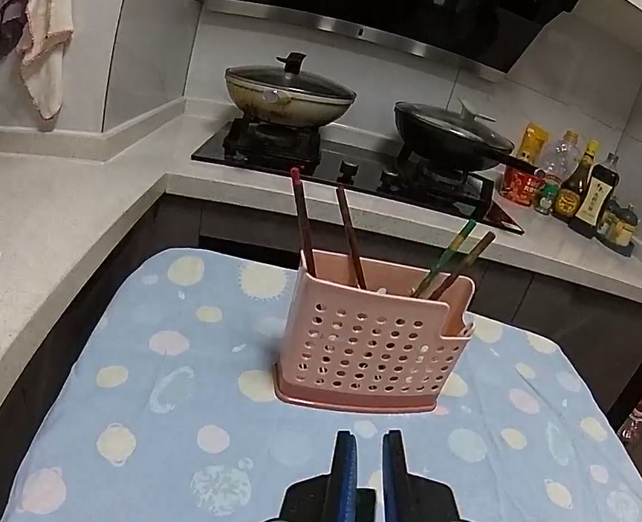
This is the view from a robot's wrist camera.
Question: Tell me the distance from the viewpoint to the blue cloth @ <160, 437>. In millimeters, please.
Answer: 361 mm

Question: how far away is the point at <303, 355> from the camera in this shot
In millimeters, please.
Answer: 428 mm

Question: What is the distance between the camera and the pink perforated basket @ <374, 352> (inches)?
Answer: 16.8 in

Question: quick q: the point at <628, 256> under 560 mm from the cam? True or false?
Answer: false

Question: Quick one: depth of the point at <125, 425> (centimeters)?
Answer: 36.0 cm

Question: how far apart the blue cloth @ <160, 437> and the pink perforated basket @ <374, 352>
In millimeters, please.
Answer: 214 mm

